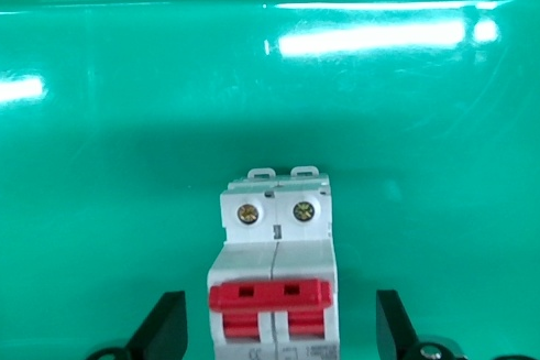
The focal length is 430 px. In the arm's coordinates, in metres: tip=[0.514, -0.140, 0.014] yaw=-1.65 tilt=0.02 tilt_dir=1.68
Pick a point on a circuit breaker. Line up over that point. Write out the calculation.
Circuit breaker: pixel (273, 311)
Spot straight below the gripper: (280, 306)
Gap right in the picture ≈ 0.002 m
Gap up in the picture ≈ 0.021 m
Picture right, in the arm's axes = (cos(yaw), sin(yaw)) = (cos(-1.65), sin(-1.65)) = (-0.079, -0.997)
Picture up, in the arm's axes = (-sin(yaw), cos(yaw)) = (0.997, -0.079)
Move = gap right × picture right + gap up × picture up = 0.002 × (-0.079, -0.997) + 0.021 × (0.997, -0.079) = (0.021, -0.004) m
Goal = tip + move = (0.514, -0.140) + (0.021, -0.004) = (0.535, -0.144) m
Distance to move = √(0.021² + (-0.004)²) = 0.021 m
Already lined up (within 0.02 m)? 0.021 ≥ 0.02, so no
